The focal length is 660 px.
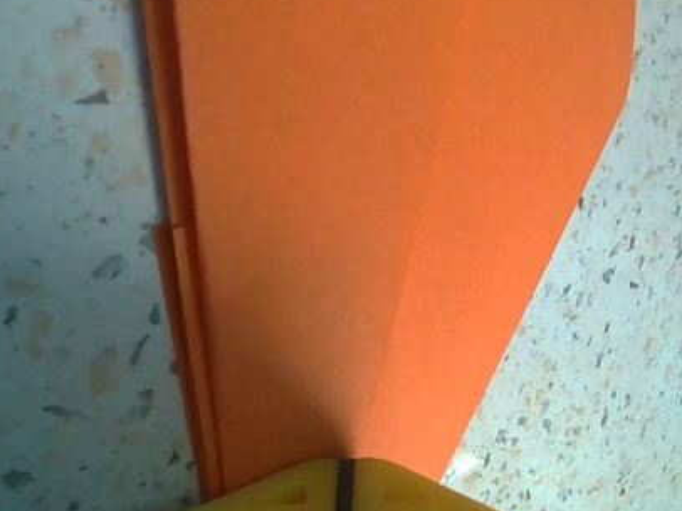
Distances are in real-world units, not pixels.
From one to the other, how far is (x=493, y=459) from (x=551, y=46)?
73 millimetres

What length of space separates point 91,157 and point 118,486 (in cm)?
3.7

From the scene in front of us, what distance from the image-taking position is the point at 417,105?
8.9cm

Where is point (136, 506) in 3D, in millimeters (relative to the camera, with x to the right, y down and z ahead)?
(-24, 29, 75)

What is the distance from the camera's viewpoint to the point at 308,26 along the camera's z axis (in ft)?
0.247

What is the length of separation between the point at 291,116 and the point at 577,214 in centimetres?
6.8

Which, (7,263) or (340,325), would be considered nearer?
(7,263)

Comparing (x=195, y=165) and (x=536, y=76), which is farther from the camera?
(x=536, y=76)

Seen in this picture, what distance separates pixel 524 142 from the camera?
0.107 m

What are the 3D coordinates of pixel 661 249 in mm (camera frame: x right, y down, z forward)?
(72, -1, 147)

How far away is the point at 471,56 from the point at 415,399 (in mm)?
52

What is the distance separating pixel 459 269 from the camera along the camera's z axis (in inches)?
4.03

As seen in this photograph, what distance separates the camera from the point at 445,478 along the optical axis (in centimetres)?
11.2

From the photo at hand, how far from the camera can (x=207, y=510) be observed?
0.242 ft

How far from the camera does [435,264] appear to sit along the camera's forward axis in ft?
0.323

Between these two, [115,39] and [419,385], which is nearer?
[115,39]

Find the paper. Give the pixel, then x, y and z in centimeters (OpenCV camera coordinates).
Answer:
(402, 106), at (0.8, -2.0, 8.8)

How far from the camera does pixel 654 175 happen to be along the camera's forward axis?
0.138 metres
